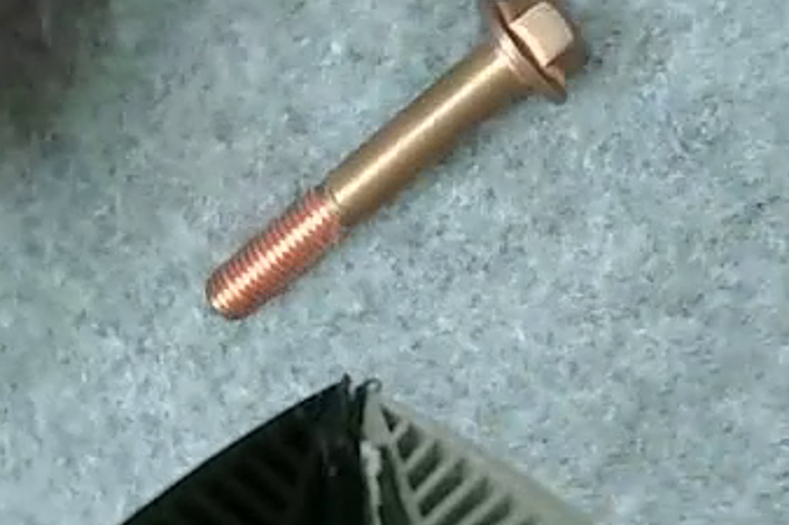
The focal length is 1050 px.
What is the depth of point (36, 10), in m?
0.157
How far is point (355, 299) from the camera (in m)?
0.188
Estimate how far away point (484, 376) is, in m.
0.199
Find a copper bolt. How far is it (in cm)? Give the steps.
Pixel: (395, 150)
Endpoints: (243, 243), (568, 16)
Apparent size = sqrt((568 - 243)**2 + (243 - 16)**2) = 396 px
Actual size ~ 6.6 cm
Distance from the camera = focal length * actual size / apparent size = 1050 * 6.6 / 396 = 17.5 cm
